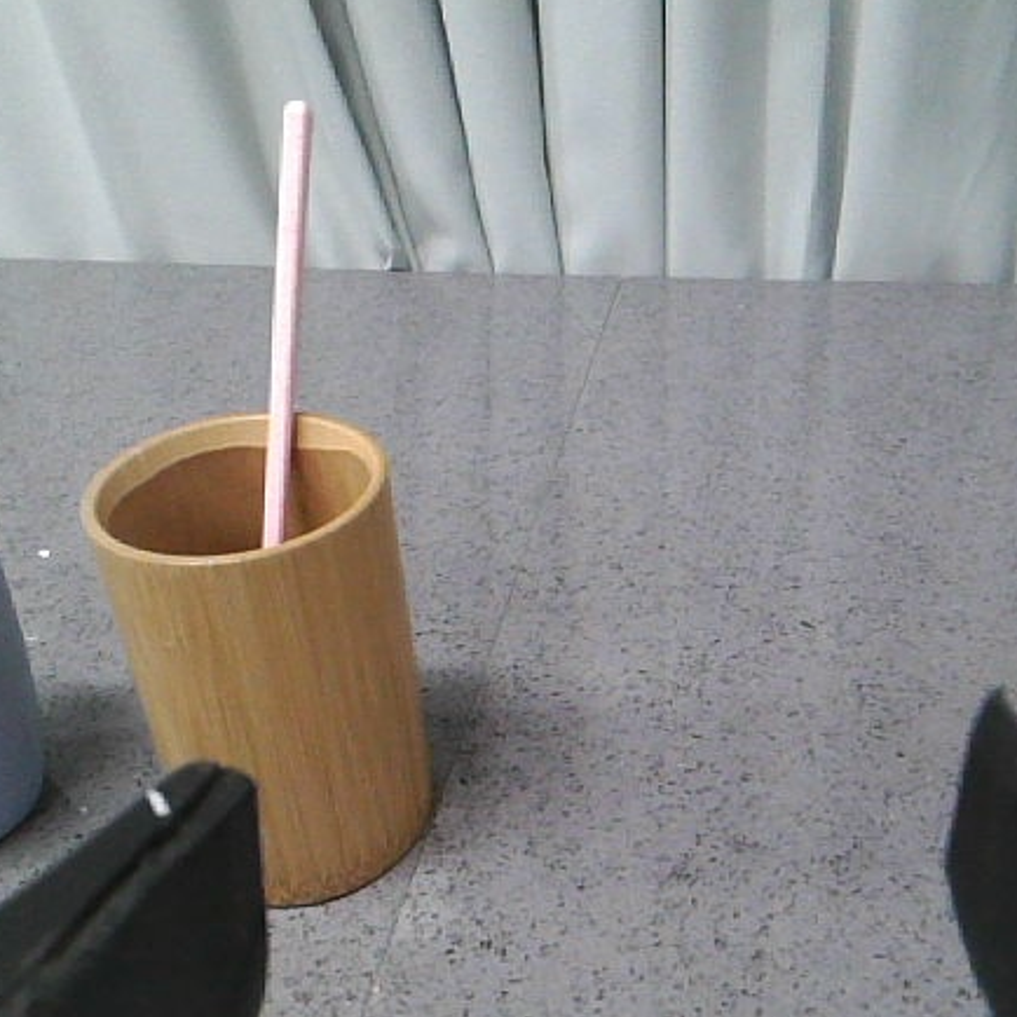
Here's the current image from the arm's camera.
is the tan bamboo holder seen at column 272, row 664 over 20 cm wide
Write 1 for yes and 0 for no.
0
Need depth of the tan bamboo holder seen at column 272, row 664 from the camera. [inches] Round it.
I'd say 12 in.
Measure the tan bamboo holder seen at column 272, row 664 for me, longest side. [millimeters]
It measures roughly 150 mm.
